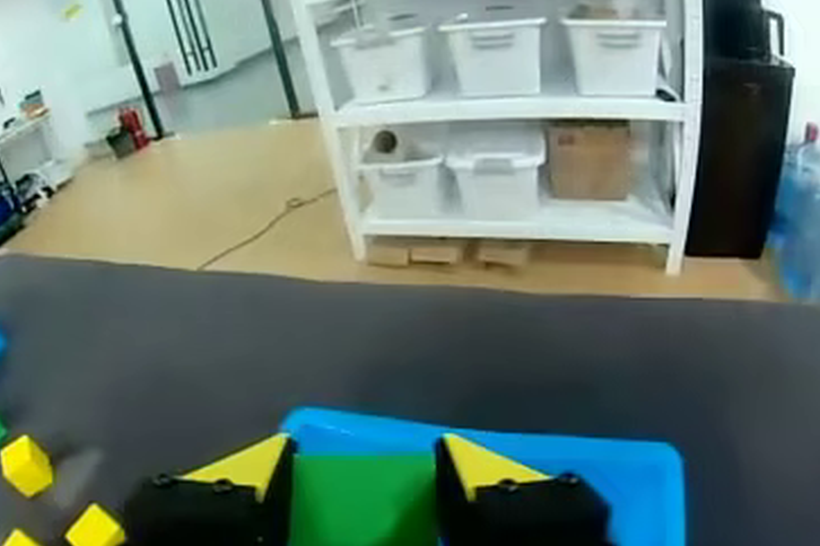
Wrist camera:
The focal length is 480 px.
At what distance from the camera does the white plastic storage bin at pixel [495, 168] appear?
Roughly 136.6 centimetres.
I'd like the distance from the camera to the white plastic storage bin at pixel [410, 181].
150.2 centimetres, roughly.
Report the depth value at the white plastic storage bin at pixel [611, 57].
107.2 centimetres.
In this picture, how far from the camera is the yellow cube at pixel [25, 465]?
The depth is 25.2 centimetres.
